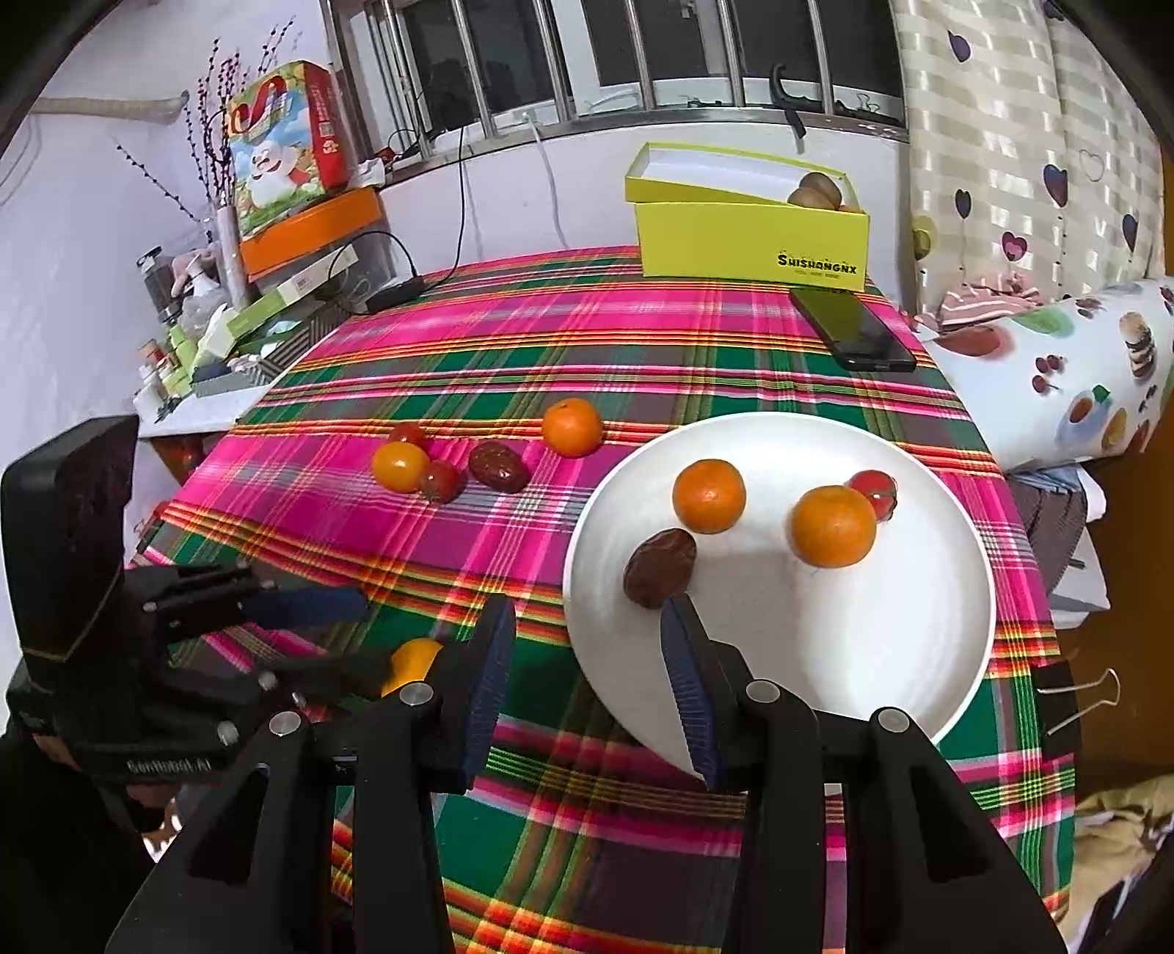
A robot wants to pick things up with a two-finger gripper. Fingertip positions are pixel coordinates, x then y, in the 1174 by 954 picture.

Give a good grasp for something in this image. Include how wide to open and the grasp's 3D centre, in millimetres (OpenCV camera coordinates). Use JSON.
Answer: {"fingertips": [[767, 522], [886, 564]], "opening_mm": 62, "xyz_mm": [111, 23, 183]}

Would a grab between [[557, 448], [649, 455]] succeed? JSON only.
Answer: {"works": false, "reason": "finger_hits_object"}

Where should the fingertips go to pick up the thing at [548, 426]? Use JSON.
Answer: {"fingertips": [[539, 432], [624, 439]]}

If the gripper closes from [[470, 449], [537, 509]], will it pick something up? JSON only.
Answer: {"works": true}

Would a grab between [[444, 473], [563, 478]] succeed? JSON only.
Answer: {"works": false, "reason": "blocked"}

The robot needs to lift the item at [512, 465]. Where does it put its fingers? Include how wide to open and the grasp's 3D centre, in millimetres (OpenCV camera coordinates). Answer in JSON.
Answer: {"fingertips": [[475, 500], [524, 452]], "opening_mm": 46, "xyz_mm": [-50, -10, 269]}

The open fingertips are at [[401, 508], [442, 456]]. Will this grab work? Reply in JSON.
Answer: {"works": true}

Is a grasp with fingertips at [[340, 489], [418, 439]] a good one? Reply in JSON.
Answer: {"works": false, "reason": "misses"}

